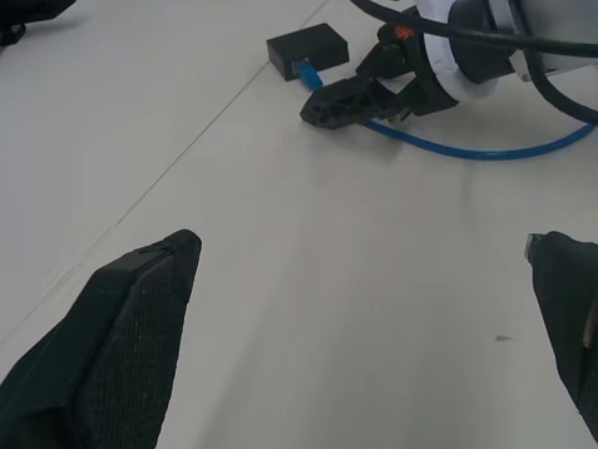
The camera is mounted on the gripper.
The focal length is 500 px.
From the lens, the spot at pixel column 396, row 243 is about 25.7 cm away.
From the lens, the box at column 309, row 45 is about 39.0 cm away.
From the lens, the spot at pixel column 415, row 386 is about 20.1 cm away.
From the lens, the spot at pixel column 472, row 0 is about 24.4 cm away.
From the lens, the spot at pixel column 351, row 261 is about 25.4 cm away.
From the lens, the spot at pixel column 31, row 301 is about 26.8 cm away.
